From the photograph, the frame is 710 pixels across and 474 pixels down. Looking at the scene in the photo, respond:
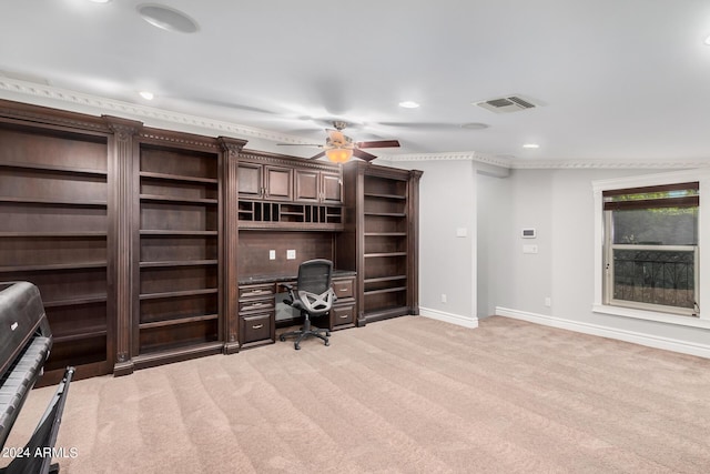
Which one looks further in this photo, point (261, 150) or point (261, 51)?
point (261, 150)

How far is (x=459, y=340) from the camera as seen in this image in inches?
175

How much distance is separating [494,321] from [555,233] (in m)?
1.56

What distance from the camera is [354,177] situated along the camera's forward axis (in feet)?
16.6

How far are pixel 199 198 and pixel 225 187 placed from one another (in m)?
0.39

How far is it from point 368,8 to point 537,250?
4645 mm

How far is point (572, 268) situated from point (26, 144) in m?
6.36

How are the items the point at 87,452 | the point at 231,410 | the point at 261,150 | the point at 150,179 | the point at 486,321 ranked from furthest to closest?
the point at 486,321 > the point at 261,150 > the point at 150,179 > the point at 231,410 > the point at 87,452

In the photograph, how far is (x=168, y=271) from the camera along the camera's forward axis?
154 inches

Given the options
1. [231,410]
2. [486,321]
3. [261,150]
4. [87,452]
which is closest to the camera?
[87,452]

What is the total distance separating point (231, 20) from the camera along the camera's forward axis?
2.00m

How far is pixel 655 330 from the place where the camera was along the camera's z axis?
4320 mm

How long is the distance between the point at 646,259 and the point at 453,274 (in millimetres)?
2374

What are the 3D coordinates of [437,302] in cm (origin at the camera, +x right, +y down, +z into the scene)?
(127, 101, 554)

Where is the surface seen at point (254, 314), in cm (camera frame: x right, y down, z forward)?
(-114, 89, 411)

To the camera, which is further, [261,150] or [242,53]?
[261,150]

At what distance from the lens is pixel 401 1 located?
1.76m

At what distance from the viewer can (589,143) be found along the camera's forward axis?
4.04 m

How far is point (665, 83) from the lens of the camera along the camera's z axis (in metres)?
2.42

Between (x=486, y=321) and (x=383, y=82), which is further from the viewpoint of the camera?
(x=486, y=321)

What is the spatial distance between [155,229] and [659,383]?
5.09 meters

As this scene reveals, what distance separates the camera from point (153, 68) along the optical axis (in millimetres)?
2666

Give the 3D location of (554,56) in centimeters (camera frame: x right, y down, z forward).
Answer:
(122, -110, 220)
